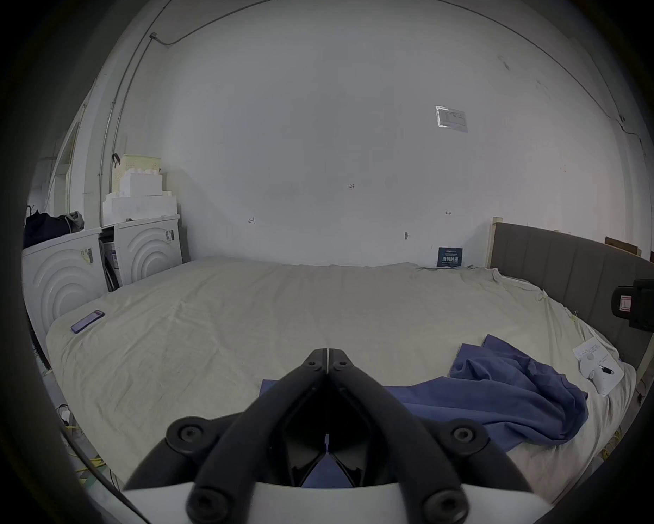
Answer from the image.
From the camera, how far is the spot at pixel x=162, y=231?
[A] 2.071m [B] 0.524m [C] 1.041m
C

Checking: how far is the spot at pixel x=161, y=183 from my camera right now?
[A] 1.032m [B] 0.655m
A

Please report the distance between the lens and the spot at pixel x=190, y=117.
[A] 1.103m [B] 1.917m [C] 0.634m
A

